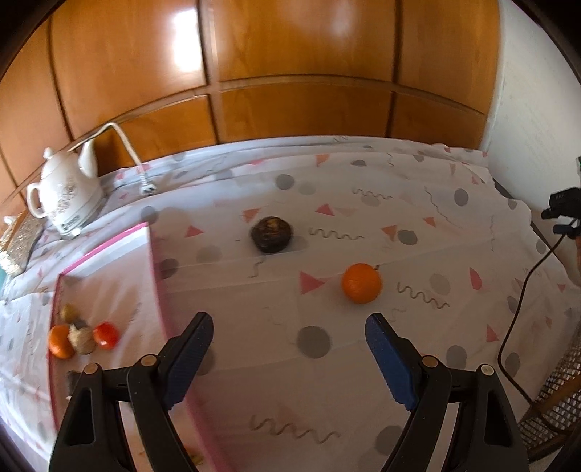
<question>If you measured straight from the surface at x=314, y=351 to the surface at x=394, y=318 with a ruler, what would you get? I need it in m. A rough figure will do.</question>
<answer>0.09</answer>
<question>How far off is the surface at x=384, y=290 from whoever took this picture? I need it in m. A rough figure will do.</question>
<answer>0.22</answer>
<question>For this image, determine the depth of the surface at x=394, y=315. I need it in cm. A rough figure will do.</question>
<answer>20</answer>
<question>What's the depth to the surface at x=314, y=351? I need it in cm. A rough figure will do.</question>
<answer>18</answer>
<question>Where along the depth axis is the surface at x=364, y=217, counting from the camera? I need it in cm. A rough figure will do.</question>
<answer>30</answer>
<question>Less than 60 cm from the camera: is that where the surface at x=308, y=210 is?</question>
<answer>Yes</answer>
